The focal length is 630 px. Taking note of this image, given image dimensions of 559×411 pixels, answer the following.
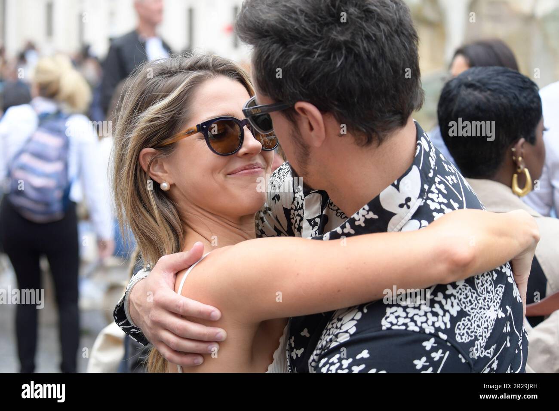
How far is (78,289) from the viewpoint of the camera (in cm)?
497

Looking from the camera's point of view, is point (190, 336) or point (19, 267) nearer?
point (190, 336)

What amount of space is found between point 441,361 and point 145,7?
4.93 metres

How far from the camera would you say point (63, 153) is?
14.8 feet

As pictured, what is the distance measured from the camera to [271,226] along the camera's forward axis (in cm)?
218

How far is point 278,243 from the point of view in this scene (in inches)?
60.2

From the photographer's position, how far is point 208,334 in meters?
1.61

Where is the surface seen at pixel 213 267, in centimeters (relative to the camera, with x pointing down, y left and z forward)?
(16, 17, 162)

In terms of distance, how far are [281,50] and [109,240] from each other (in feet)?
14.2

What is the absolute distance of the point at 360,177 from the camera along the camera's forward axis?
1588 mm

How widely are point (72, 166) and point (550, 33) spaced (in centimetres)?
706

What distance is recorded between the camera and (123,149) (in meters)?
2.14

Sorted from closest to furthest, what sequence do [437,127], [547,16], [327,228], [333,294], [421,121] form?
[333,294], [327,228], [437,127], [421,121], [547,16]

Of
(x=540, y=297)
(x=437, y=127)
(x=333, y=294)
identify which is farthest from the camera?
(x=437, y=127)

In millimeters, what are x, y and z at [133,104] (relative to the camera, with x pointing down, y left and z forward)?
(-340, 491, 2104)

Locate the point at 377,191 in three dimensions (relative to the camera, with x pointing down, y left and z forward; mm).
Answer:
(-36, -248, 1579)

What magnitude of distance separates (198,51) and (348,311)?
121 cm

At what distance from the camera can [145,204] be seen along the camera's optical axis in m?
2.08

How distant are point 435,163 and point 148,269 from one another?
1.02 meters

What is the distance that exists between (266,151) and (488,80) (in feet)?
3.03

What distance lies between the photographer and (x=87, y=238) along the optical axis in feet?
24.7
